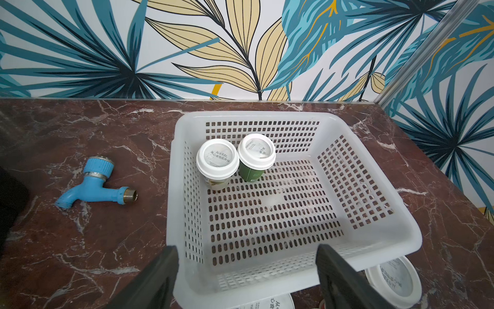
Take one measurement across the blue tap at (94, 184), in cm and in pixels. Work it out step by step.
Real span ≈ 7.1 cm
Opposite edges: (92, 156), (96, 201)
Span in pixels = √((96 − 92)² + (201 − 156)²) = 45 px
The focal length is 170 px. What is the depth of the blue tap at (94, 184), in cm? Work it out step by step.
Distance = focal length × real span ÷ span in pixels = 170 × 7.1 ÷ 45 = 26.8 cm
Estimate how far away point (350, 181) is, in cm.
34.8
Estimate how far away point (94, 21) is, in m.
0.342
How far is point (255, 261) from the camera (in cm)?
28.0
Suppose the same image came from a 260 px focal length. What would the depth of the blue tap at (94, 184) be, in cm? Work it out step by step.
Distance = focal length × real span ÷ span in pixels = 260 × 7.1 ÷ 45 = 41.0 cm
